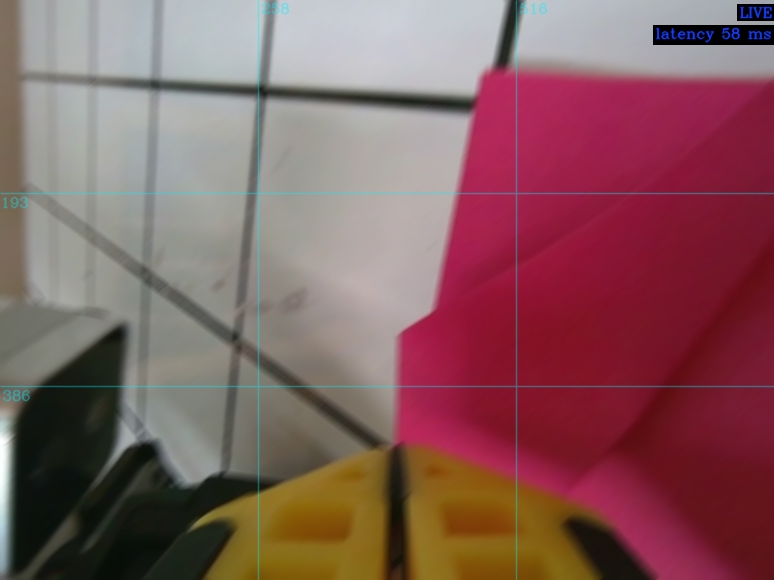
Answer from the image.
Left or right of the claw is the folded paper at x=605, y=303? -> Confirmed: right.
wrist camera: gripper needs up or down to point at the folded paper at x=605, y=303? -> It's up.
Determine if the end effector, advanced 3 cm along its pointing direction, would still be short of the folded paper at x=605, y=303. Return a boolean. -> false
